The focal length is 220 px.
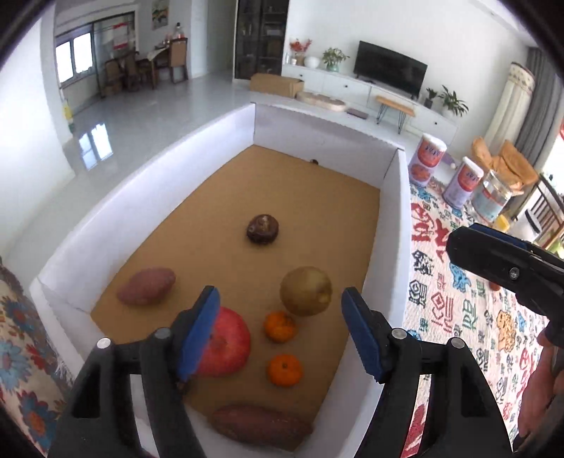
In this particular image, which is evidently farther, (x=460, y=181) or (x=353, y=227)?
(x=460, y=181)

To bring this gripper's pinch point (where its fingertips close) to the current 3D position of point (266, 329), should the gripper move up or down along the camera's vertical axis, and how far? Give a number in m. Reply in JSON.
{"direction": "down", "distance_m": 0.059}

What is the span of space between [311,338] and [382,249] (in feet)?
0.42

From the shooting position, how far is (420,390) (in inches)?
6.73

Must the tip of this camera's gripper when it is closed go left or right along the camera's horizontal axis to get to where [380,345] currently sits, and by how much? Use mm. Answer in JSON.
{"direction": "right", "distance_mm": 38}

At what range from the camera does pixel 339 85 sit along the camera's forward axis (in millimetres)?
2131

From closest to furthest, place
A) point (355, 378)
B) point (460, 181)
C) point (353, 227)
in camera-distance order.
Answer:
1. point (355, 378)
2. point (353, 227)
3. point (460, 181)

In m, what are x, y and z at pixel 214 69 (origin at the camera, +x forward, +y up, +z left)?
(3.193, 3.166, 1.250)

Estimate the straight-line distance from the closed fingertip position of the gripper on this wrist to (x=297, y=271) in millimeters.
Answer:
62

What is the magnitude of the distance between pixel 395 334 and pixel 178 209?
12.58 inches

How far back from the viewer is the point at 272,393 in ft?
0.56

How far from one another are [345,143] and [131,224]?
0.37 metres

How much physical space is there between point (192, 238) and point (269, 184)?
0.517 feet

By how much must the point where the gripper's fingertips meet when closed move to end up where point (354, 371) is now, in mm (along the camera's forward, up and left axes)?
(17, -80, -63)

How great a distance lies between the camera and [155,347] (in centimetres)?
6.1

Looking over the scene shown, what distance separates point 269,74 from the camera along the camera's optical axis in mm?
2308

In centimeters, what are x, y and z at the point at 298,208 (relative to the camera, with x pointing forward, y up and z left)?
(33.1, 3.9, -2.9)

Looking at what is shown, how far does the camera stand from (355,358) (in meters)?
0.16

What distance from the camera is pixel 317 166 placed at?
41.0 centimetres

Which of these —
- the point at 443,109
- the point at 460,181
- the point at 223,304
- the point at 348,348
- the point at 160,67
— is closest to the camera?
the point at 348,348

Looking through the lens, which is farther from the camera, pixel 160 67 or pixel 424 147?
pixel 160 67

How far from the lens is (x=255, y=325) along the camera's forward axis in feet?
0.71

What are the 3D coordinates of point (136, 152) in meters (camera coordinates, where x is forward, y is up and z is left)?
(1.365, 0.641, 1.130)

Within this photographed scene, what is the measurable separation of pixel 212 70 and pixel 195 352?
15.091ft

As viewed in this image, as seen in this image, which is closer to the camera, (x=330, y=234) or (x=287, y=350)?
(x=287, y=350)

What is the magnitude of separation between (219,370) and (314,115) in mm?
399

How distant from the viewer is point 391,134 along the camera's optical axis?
1919 millimetres
